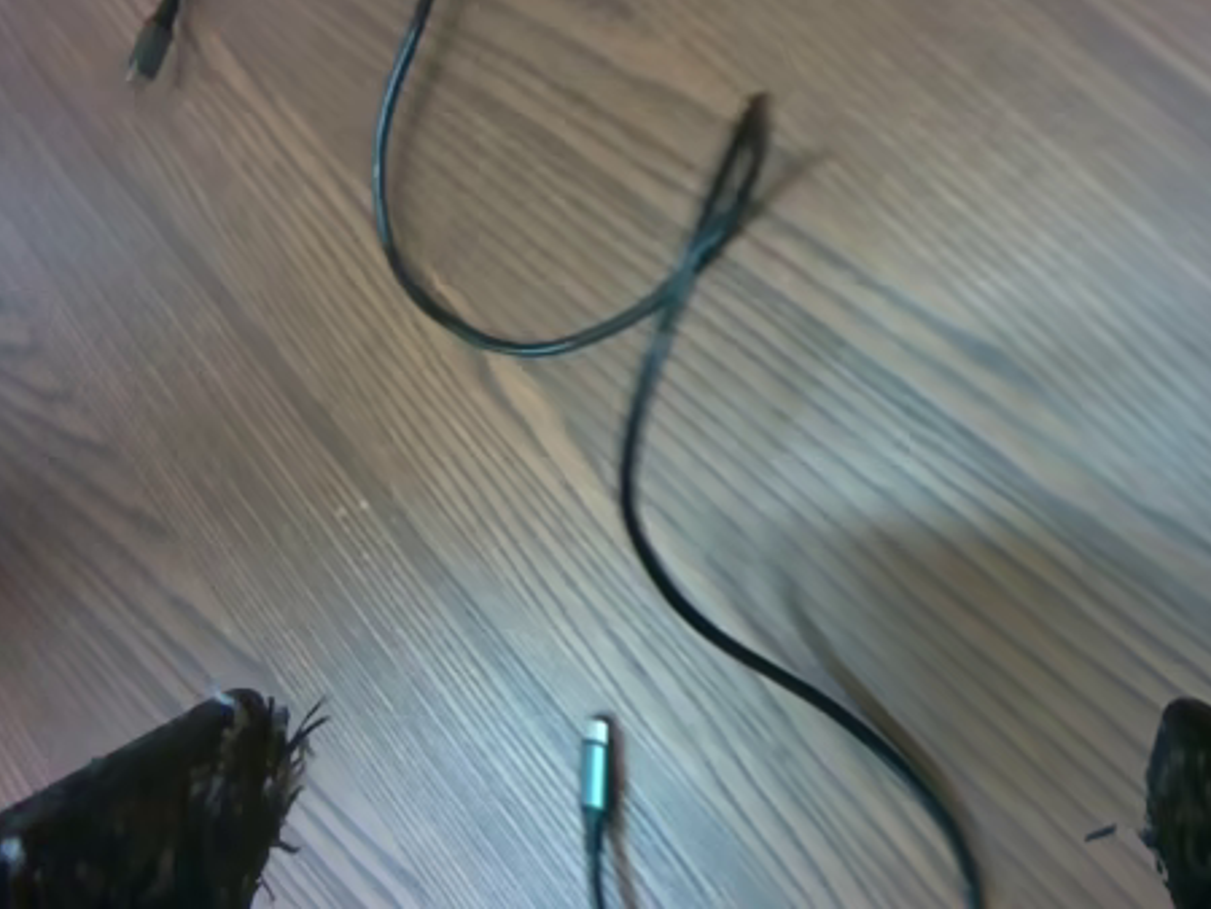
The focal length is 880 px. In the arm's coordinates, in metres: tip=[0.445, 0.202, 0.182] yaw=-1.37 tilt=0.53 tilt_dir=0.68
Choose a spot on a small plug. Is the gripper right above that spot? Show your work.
Small plug: at (154, 38)
Going straight down, the gripper lands at: (888, 549)
Error right in the image ≈ -0.298 m
Error up in the image ≈ 0.200 m
Image right, in the arm's axes = (cos(yaw), sin(yaw)) = (cos(-1.37), sin(-1.37)) = (0.199, -0.980)
Image up, in the arm's axes = (-sin(yaw), cos(yaw)) = (0.980, 0.199)
Move = error right × image right + error up × image up = -0.298 × (0.199, -0.980) + 0.200 × (0.980, 0.199) = (0.137, 0.332) m
New position = tip + move = (0.445, 0.202) + (0.137, 0.332) = (0.582, 0.534) m
Length of the move = √(0.137² + 0.332²) = 0.359 m
Lined up (within 0.02 m)? 0.359 ≥ 0.02, so no
